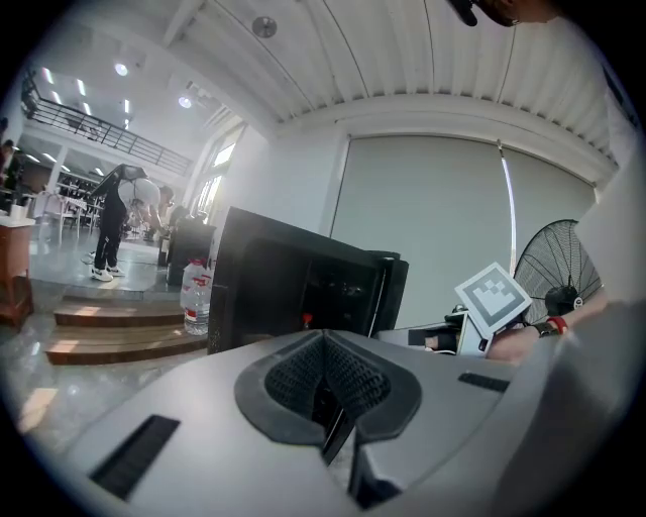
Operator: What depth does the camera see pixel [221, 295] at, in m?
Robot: 0.204 m from the camera.
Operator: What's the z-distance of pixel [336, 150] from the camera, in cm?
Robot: Approximately 164.4 cm.
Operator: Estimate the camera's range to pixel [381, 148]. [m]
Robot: Estimated at 1.633 m.
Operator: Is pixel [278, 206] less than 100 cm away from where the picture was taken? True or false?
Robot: False
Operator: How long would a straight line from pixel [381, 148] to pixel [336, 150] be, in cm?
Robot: Roughly 57.3 cm.
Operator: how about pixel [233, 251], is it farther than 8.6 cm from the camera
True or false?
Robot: True
